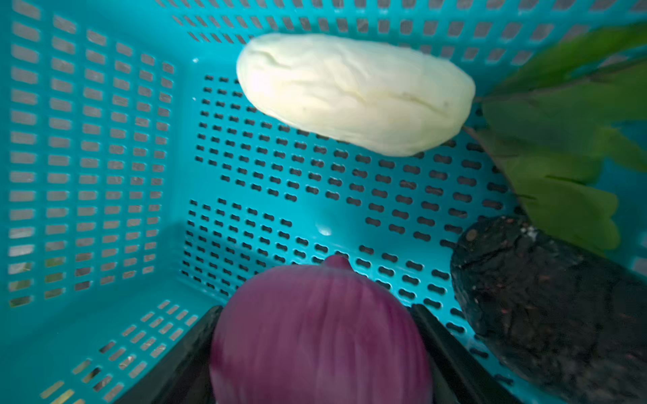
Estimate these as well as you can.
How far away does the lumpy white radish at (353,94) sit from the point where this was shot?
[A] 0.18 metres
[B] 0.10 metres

[B] 0.10 metres

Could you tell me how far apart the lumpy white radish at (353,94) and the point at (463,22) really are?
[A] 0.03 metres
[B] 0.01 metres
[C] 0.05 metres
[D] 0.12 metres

[C] 0.05 metres

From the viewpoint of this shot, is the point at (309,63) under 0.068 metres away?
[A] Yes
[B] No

[B] No

